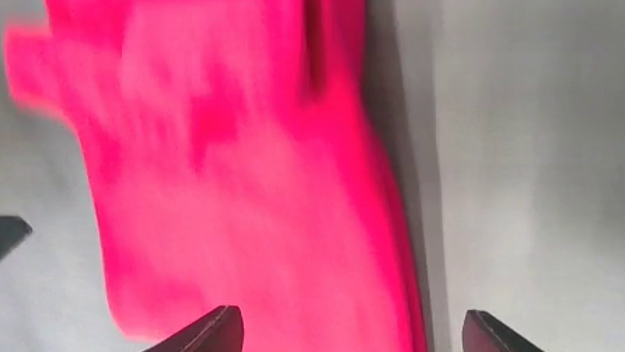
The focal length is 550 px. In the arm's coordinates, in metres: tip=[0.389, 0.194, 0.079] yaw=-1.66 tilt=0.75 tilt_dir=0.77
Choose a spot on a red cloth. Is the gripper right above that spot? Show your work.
Red cloth: at (196, 53)
Spot straight below the gripper: (451, 246)
Offset right in the picture ≈ -0.084 m
Offset up in the picture ≈ 0.064 m
Picture right, in the arm's axes = (cos(yaw), sin(yaw)) = (cos(-1.66), sin(-1.66)) = (-0.089, -0.996)
Picture up, in the arm's axes = (-sin(yaw), cos(yaw)) = (0.996, -0.089)
Move = offset right * picture right + offset up * picture up = -0.084 * (-0.089, -0.996) + 0.064 * (0.996, -0.089) = (0.071, 0.078) m
Target = tip + move = (0.389, 0.194) + (0.071, 0.078) = (0.460, 0.272) m
Distance to move = sqrt(0.071^2 + 0.078^2) = 0.105 m
Lined up (within 0.02 m)? 0.105 >= 0.02, so no
